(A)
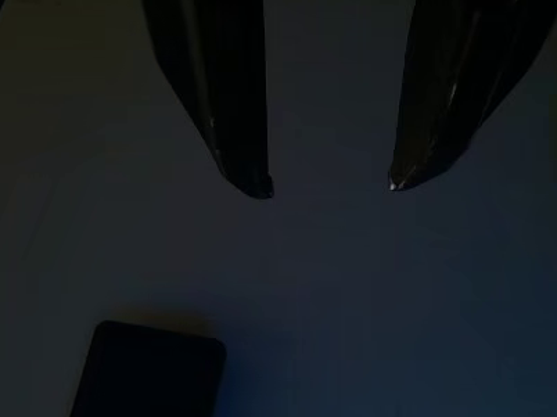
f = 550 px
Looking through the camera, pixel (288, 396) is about 23.8 centimetres away.
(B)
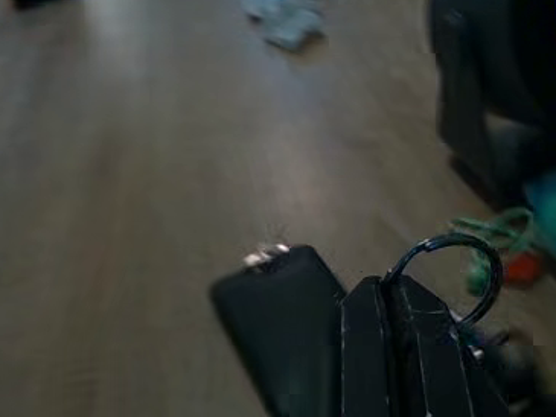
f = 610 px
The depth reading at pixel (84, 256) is 40.1 centimetres.
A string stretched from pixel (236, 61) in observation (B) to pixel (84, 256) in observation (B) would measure 26.7 centimetres.
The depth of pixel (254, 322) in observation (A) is 25.7 centimetres.
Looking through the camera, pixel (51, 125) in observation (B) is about 56.5 centimetres away.
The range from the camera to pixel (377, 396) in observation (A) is 23.9 centimetres.
